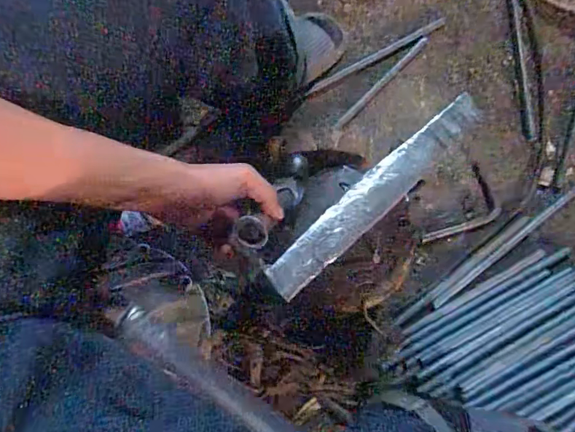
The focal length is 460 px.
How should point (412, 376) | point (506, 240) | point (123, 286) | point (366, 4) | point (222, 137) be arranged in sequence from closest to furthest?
point (123, 286) → point (222, 137) → point (412, 376) → point (506, 240) → point (366, 4)

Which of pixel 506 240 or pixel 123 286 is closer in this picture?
pixel 123 286

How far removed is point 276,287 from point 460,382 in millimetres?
455

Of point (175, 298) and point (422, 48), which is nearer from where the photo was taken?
point (175, 298)

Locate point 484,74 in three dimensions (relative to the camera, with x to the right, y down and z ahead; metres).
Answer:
(0.376, -0.271, 0.877)

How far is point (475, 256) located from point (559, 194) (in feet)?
0.64

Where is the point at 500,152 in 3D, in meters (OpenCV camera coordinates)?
(0.390, -0.117, 0.843)

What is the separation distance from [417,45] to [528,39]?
222mm

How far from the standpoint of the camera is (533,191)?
2.719ft

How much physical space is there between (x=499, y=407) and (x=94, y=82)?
2.372 ft

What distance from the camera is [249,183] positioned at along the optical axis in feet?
1.35

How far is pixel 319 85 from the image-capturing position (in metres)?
0.85

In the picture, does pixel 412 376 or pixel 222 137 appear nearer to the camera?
pixel 222 137

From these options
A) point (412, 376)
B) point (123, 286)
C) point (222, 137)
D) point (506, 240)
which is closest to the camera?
point (123, 286)

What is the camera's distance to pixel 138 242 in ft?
1.31

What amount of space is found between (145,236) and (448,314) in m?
0.57

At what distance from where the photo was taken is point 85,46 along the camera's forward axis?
38.2 centimetres

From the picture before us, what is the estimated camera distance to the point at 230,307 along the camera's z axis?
0.42 meters

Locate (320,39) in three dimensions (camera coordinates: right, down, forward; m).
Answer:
(0.061, -0.327, 0.850)

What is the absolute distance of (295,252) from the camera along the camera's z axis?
45.9 centimetres

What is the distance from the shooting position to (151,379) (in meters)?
0.37

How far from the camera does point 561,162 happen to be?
850 mm

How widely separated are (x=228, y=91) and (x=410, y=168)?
0.23 m
